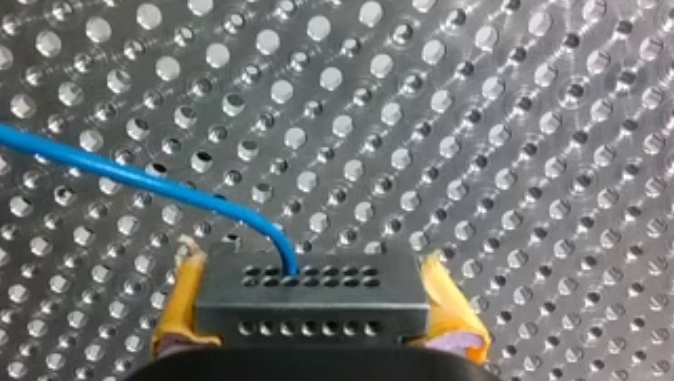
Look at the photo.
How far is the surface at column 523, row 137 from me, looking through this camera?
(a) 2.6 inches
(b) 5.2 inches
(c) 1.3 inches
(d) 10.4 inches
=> (d)
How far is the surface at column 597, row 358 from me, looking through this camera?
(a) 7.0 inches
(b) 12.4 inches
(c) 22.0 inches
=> (b)
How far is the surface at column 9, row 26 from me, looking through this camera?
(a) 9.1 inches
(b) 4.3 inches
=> (a)
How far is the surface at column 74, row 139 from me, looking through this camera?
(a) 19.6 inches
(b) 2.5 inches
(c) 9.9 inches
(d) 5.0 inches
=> (c)
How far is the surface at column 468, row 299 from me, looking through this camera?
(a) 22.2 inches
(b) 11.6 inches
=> (b)
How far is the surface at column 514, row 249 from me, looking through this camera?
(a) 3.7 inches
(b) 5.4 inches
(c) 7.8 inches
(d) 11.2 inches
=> (d)
